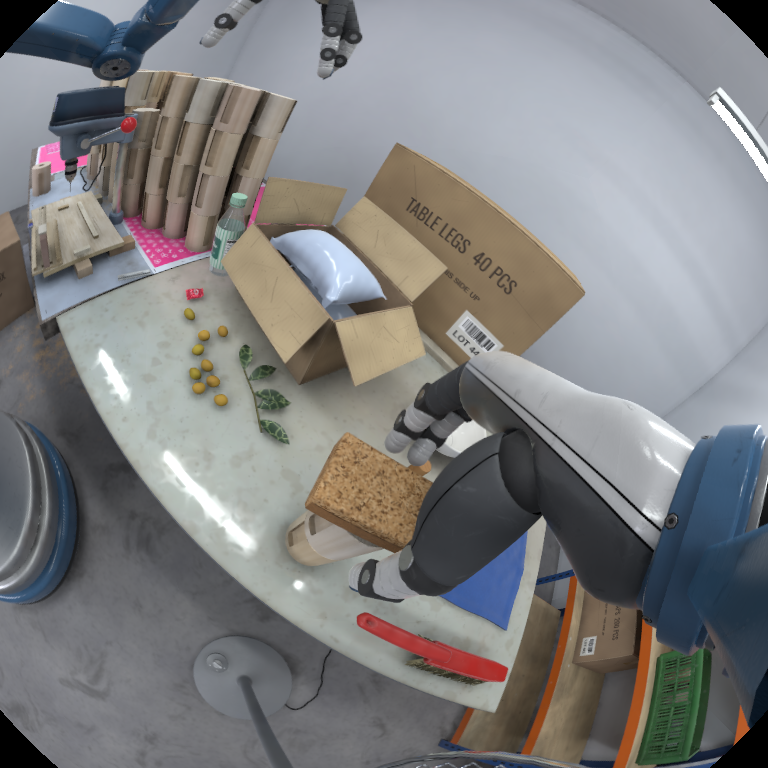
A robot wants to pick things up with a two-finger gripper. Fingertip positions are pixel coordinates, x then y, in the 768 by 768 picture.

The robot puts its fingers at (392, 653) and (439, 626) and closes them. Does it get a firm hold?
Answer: No

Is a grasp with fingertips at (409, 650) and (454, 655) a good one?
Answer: No

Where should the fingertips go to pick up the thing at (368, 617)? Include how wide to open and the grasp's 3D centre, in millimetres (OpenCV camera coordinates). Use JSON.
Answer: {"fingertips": [[425, 672], [440, 636]], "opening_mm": 57, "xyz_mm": [65, 360, 288]}

